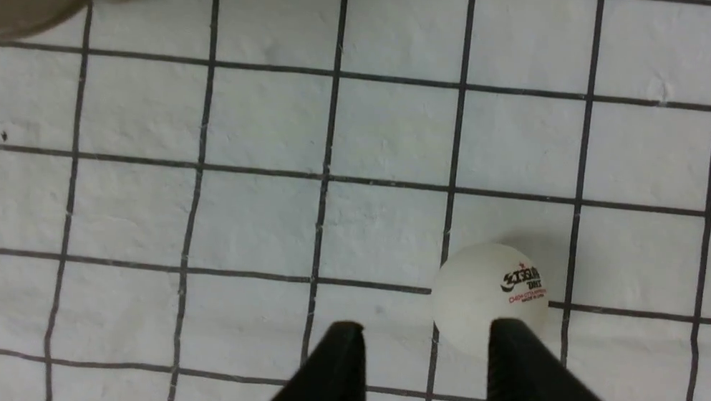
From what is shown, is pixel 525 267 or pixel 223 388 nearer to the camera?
pixel 525 267

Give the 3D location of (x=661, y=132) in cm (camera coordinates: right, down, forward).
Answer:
(11.5, -2.6, 23.8)

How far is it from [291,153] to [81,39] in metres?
0.09

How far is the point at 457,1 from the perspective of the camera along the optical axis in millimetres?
246

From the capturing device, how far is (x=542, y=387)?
0.09 metres

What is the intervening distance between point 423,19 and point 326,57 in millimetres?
40

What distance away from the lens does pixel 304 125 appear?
25.1cm

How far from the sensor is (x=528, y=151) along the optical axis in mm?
243

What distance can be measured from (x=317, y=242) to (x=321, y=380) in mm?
158

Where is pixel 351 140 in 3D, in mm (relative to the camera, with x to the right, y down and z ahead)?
(-2, -23, 249)

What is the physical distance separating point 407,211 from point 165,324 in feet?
0.34

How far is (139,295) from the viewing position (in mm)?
257

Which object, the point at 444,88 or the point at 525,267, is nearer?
the point at 525,267

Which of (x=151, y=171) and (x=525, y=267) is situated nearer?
(x=525, y=267)

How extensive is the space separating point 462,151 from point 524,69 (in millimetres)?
39

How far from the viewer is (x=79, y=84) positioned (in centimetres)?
25.9

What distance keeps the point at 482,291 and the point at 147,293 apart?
0.426ft

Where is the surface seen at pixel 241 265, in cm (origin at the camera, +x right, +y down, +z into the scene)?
(-4.3, 2.5, 25.3)

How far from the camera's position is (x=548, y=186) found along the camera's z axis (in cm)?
24.2

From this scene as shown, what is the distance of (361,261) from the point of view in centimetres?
24.9

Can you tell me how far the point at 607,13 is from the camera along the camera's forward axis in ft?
0.79
